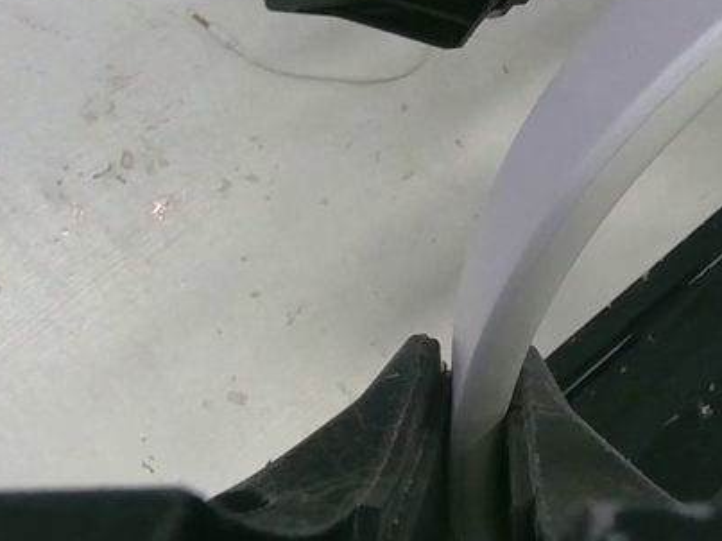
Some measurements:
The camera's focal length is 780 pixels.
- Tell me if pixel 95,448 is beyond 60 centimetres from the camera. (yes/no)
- no
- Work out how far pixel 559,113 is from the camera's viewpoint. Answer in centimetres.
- 10.0 centimetres
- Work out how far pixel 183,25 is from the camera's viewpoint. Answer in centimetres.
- 49.1 centimetres
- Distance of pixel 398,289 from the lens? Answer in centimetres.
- 51.0 centimetres
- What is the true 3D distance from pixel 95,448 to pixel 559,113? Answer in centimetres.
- 43.6 centimetres
